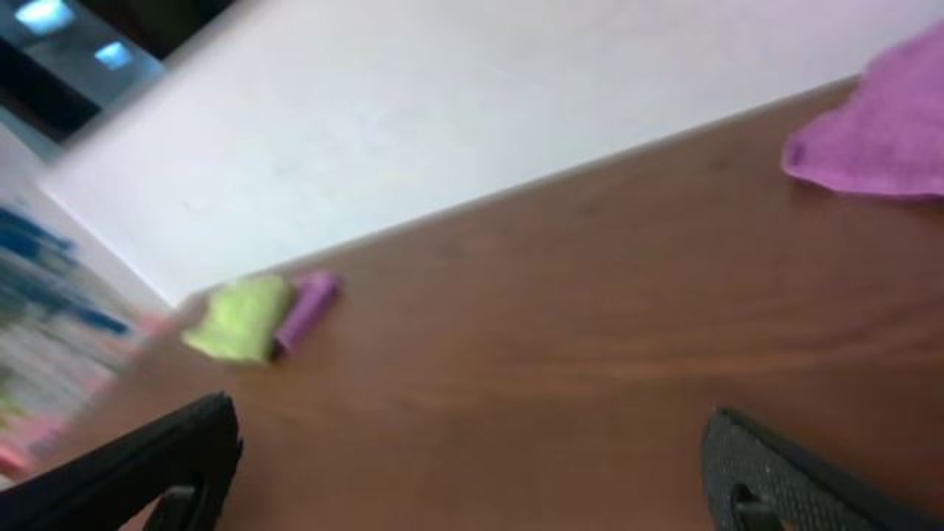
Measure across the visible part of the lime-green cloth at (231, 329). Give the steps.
Real size ~ 11.4 cm
Endpoints: (221, 359), (251, 277)
Size in the image = sqrt((251 - 221)**2 + (359 - 277)**2) = 87 px
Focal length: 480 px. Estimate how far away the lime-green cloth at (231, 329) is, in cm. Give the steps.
Depth = focal length * real size / size in the image = 480 * 11.4 / 87 = 62.9 cm
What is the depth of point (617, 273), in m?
0.420
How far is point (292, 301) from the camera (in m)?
0.648
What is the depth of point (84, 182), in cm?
98.8
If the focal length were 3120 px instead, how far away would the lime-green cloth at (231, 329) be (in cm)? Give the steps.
Depth = focal length * real size / size in the image = 3120 * 11.4 / 87 = 408.8 cm
